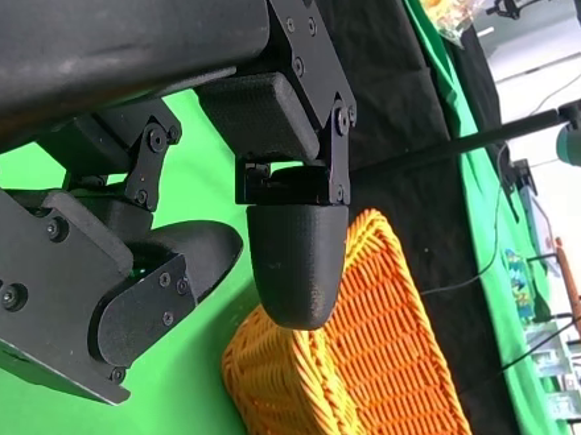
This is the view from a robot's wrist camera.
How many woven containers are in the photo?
Just one.
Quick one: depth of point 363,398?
44.6 cm
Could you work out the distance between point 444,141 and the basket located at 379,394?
49.5 cm
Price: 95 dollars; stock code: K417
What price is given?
The price given is 95 dollars.
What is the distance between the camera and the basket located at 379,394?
44.4 cm
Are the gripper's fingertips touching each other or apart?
Apart.
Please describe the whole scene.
Black jointed robot fingers reach in from the left over a bright green surface, with an orange woven basket below them. Beyond the basket is a stretch of dark cloth, and cables and assorted items lie around another green area at the right.
